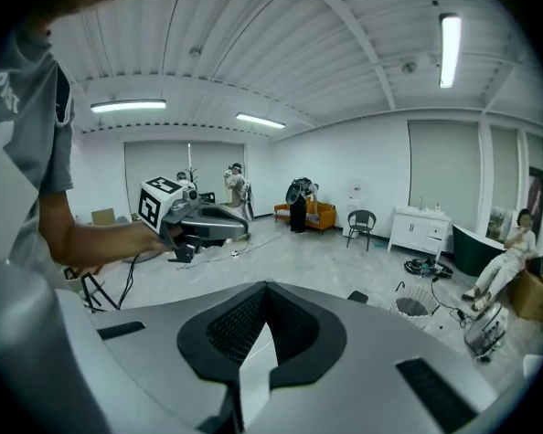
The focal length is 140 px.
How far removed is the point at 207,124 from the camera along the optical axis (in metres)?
2.97

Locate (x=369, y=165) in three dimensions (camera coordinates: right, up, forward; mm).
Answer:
(2122, 1093, 2530)

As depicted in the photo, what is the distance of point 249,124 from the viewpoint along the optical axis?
129.06 inches

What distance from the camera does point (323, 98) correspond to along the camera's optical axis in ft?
6.79

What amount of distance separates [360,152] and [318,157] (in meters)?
1.09

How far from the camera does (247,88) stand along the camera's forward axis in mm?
1773

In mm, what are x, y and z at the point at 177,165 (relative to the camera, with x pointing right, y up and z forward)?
(-2451, 1343, 3066)

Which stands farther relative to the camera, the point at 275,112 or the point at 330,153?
the point at 330,153

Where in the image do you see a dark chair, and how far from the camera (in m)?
(363, 223), 2.569 m

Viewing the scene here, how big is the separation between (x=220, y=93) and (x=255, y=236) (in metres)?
2.83

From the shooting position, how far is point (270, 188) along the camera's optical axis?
4739 mm

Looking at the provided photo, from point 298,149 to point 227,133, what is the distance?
2135 millimetres

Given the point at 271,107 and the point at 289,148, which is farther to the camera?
the point at 289,148

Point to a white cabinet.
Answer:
(420,229)

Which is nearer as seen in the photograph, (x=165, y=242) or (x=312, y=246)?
(x=165, y=242)

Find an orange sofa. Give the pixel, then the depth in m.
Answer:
(318,214), 3.318 m

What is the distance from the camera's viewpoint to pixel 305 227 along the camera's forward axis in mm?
3575

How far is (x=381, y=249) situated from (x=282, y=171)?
347.3 centimetres

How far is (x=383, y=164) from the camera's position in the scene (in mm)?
2313

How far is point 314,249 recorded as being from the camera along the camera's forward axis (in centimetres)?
244.9
